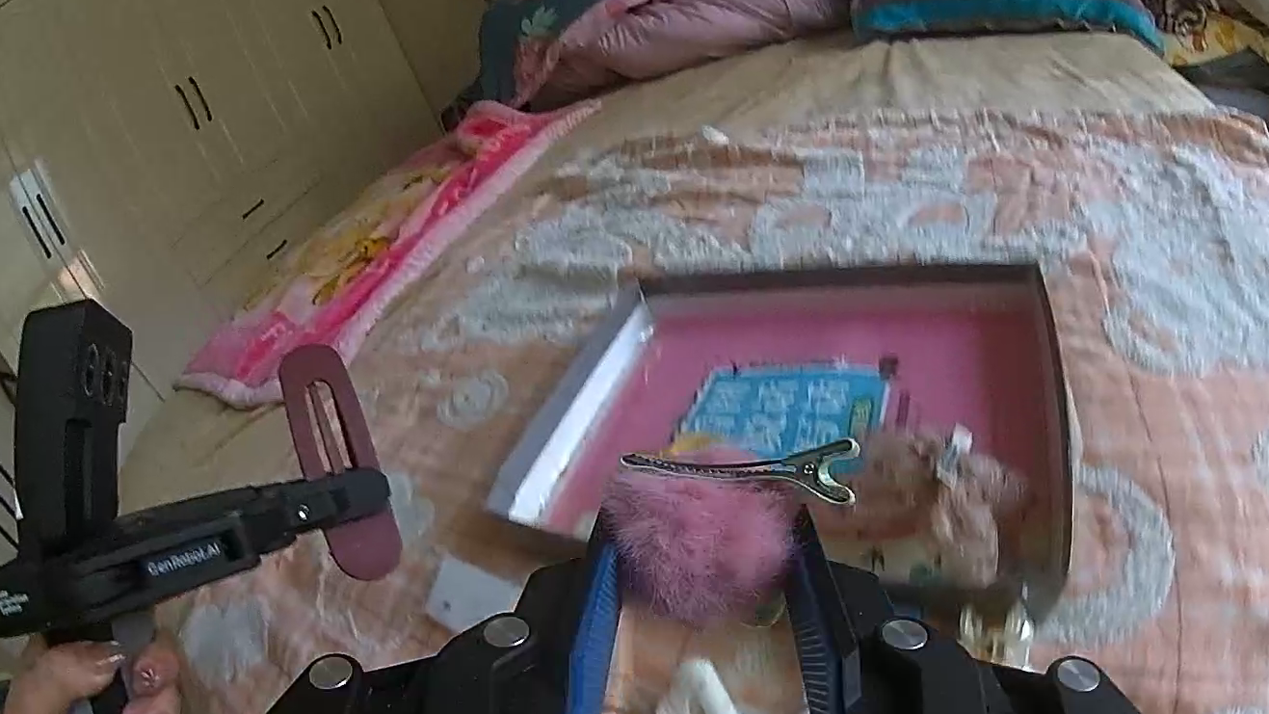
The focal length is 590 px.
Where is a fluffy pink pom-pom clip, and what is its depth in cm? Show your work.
Pixel: (700, 547)
Endpoints: (616, 542), (789, 559)
Size in pixels = √((789 − 616)² + (559 − 542)²) = 174 px
Real size ≈ 3.1 cm
Depth = focal length × real size ÷ size in pixels = 590 × 3.1 ÷ 174 = 10.5 cm
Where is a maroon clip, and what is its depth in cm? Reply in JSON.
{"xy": [326, 421], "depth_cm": 20.3}
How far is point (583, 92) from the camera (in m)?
1.30
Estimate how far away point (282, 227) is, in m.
1.92
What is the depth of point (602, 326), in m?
0.43
